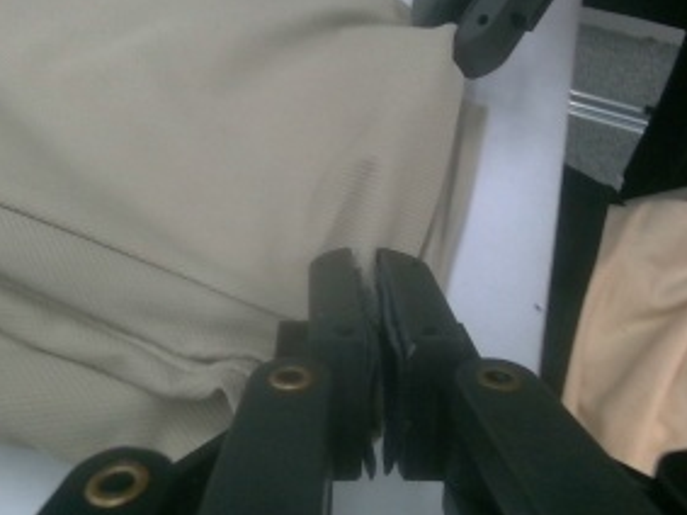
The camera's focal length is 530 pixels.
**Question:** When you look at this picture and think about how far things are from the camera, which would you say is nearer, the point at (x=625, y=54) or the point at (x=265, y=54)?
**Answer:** The point at (x=265, y=54) is nearer the lens.

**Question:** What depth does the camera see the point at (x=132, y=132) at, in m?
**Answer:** Its depth is about 0.152 metres.

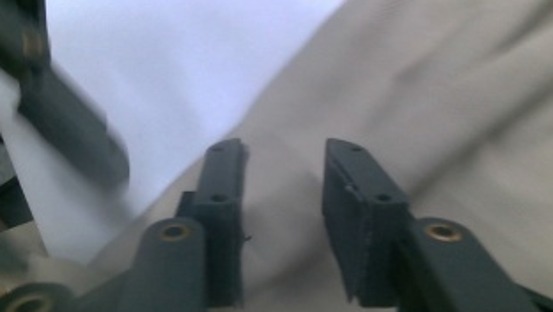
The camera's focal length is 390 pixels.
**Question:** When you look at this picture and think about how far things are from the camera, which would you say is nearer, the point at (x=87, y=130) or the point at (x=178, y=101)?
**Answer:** The point at (x=87, y=130) is nearer the lens.

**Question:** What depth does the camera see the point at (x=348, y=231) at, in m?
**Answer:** Its depth is about 0.079 metres.

